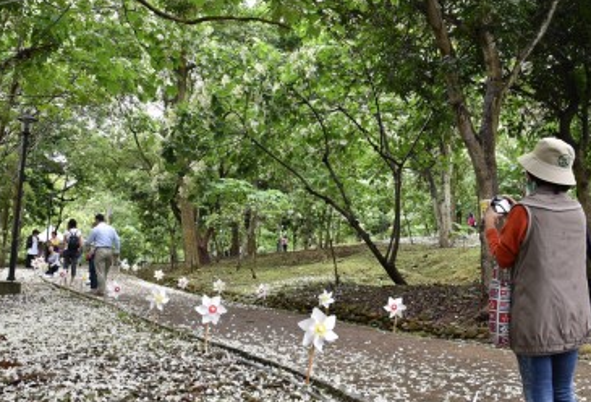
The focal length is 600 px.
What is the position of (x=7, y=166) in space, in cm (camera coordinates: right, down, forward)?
(-1212, -146, 2455)

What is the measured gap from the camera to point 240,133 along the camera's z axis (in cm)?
1155

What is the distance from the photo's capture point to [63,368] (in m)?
5.90

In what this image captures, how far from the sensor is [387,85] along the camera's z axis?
10539 millimetres

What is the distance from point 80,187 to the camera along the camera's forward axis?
29.5 m

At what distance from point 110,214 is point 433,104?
80.2 feet

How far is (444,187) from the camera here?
19.7 metres

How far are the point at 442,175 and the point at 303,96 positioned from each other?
9953mm

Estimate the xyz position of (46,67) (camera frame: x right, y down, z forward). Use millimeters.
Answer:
(-2996, -1604, 7028)

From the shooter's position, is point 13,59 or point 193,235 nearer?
point 13,59

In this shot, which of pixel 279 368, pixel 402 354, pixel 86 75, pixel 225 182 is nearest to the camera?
pixel 279 368

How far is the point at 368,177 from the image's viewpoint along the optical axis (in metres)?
19.1

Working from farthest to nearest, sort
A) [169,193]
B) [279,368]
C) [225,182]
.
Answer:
[169,193], [225,182], [279,368]

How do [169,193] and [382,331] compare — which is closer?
[382,331]

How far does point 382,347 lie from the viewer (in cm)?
752

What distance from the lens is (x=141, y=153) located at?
871 inches

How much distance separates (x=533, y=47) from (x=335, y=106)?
3815 mm

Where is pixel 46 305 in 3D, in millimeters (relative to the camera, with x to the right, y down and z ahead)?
(-5029, 2104, 11839)

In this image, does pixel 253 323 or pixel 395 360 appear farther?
pixel 253 323

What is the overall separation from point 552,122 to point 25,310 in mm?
10930

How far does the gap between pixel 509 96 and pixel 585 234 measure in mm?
9803

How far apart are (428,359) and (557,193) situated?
412 centimetres

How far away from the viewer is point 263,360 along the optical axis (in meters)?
6.30
